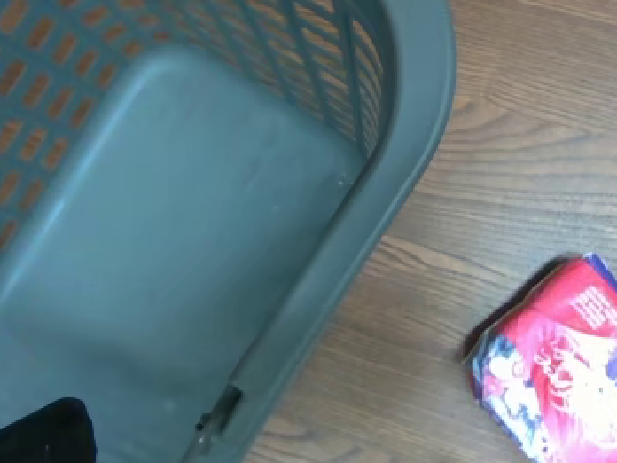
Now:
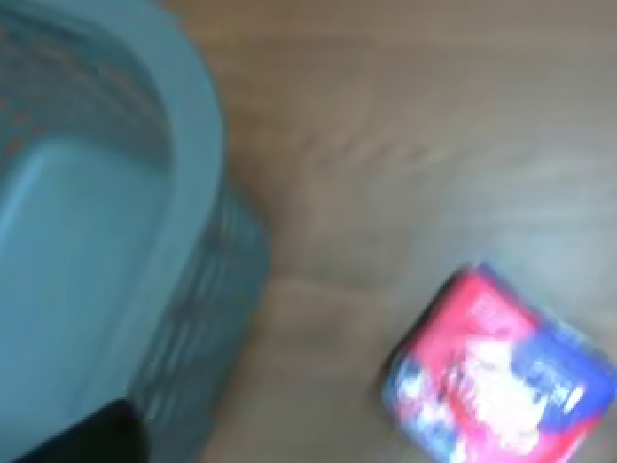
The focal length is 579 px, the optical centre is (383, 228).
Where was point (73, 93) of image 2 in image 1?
[228, 4]
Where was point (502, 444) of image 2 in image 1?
[584, 440]
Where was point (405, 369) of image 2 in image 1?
[497, 347]
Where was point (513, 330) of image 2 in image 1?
[615, 330]
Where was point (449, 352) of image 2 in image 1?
[545, 338]
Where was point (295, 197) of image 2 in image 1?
hidden
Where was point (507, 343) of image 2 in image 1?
[607, 341]
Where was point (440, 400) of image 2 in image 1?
[528, 384]
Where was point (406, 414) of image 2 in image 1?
[491, 391]
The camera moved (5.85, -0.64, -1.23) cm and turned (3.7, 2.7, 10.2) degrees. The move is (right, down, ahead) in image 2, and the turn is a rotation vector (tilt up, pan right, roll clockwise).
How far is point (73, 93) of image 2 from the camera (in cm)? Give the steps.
Same point in image 1: (228, 4)
Lens distortion: small
Corrected for the turn = (228, 4) rotated by (-3.7, -2.7, -10.2) degrees = (168, 76)
Disparity in x = 168 - 73 = 95 px
Pixels from centre = 168 - 383 = -215 px
Depth = (focal length * move right - pixels from centre * move ahead) / disparity = (579 * 5.85 - (-215) * (-1.23)) / 95 = (3387.15 - 264.45) / 95 = 3122.7 / 95 = 32.9 cm
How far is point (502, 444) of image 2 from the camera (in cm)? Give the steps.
Same point in image 1: (584, 440)
Lens distortion: small
Corrected for the turn = (584, 440) rotated by (-3.7, -2.7, -10.2) degrees = (596, 442)
Disparity in x = 596 - 502 = 94 px
Pixels from centre = 596 - 383 = 213 px
Depth = (focal length * move right - pixels from centre * move ahead) / disparity = (579 * 5.85 - 213 * (-1.23)) / 94 = (3387.15 - (-261.99)) / 94 = 3649.14 / 94 = 38.8 cm
